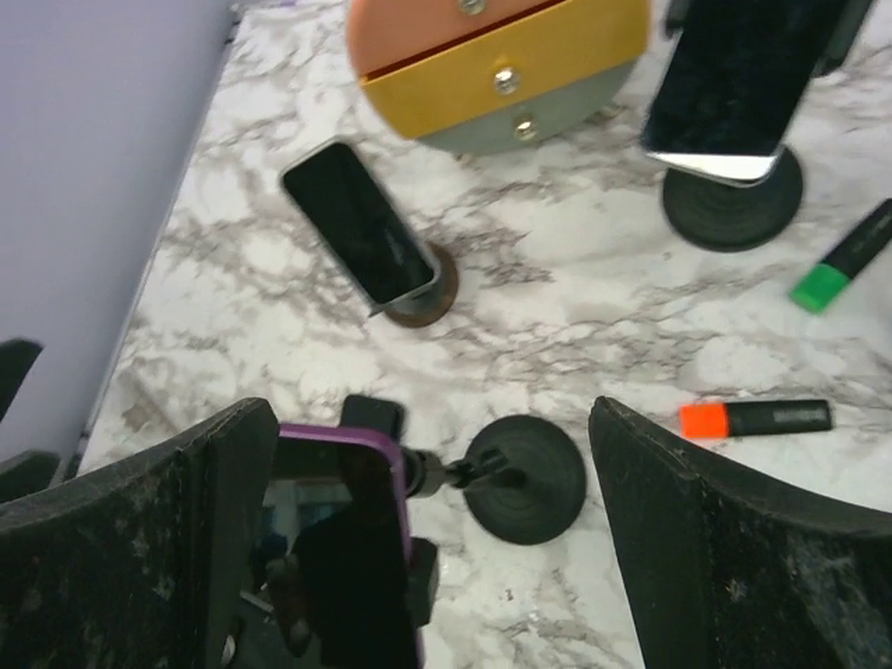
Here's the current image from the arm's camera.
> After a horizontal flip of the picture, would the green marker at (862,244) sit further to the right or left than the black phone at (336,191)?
left
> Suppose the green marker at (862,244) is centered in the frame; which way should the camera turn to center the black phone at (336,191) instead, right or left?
left
